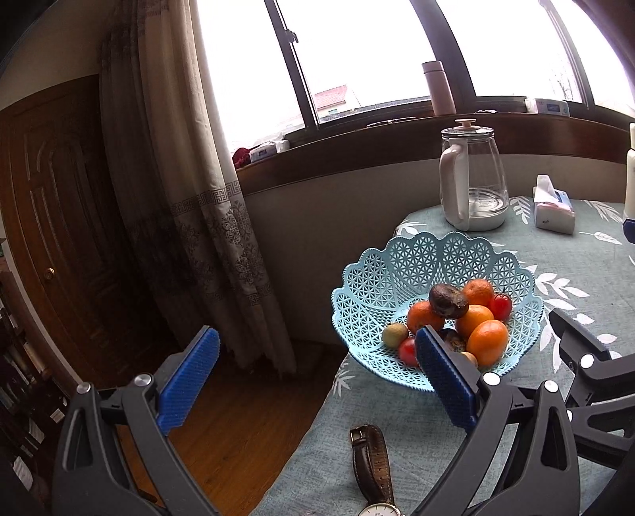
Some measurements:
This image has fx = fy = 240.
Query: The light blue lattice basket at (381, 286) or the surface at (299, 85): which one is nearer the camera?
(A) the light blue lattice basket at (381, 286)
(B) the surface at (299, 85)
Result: (A) the light blue lattice basket at (381, 286)
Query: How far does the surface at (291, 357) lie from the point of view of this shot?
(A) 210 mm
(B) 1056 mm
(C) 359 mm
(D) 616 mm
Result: (B) 1056 mm
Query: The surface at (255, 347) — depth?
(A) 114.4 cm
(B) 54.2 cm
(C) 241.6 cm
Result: (A) 114.4 cm
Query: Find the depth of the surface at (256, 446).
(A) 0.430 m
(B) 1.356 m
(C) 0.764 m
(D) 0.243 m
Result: (C) 0.764 m
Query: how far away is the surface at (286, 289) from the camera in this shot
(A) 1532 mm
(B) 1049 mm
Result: (B) 1049 mm
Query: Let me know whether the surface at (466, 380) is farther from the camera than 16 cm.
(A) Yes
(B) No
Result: (B) No
